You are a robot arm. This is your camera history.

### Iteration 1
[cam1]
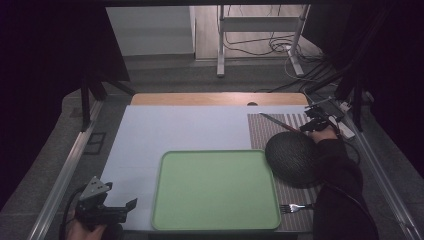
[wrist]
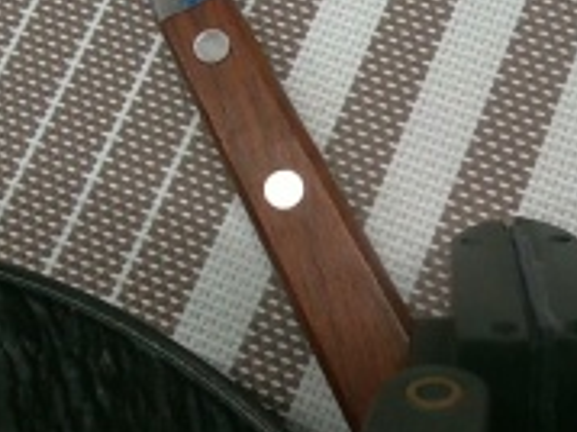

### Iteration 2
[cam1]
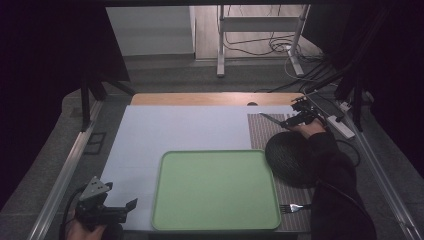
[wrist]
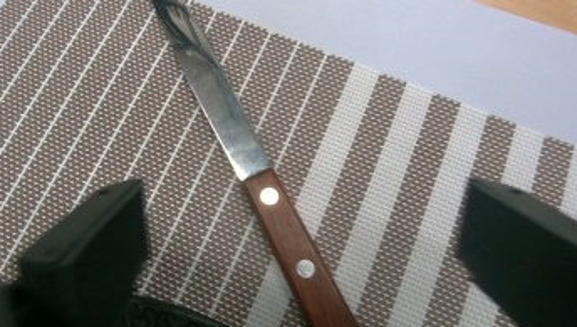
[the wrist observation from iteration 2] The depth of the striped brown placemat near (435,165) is 14.1 cm.
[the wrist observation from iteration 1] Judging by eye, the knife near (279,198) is 10.8 cm from the camera.
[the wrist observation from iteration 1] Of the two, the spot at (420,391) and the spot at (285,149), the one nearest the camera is the spot at (420,391).
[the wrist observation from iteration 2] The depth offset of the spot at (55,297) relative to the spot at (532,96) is -9.5 cm.
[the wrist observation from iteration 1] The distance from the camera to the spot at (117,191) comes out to 12.7 cm.
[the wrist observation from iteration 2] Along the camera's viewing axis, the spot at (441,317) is 12.6 cm out.
